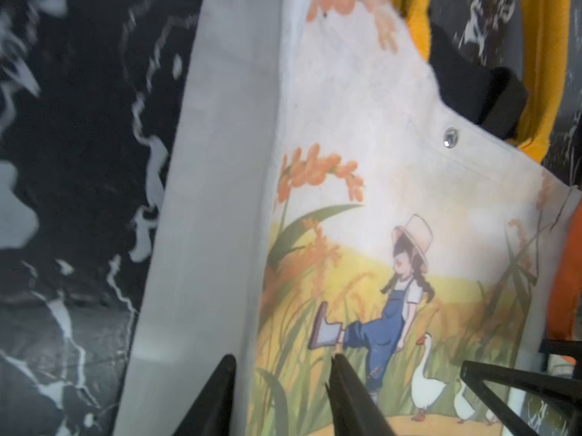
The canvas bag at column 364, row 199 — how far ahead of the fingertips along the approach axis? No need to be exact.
Around 64 millimeters
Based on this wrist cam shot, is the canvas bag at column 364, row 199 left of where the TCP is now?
No
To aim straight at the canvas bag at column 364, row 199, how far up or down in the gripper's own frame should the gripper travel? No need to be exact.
38 millimeters up
